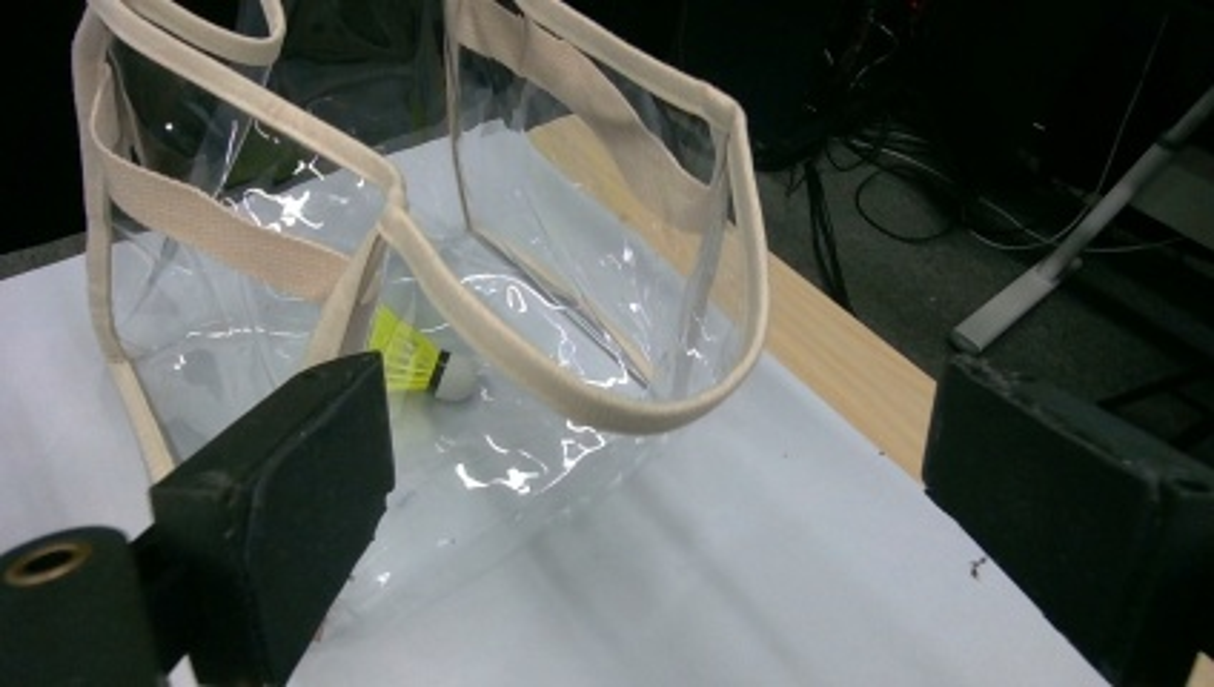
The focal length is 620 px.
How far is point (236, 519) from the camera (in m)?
0.057
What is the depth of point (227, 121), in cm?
25.0
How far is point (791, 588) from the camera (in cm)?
30.7
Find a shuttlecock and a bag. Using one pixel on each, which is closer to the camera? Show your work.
Shuttlecock: at (422, 367), depth ~ 33.9 cm
Bag: at (422, 178), depth ~ 46.5 cm
Depths: 33.9 < 46.5
Answer: shuttlecock
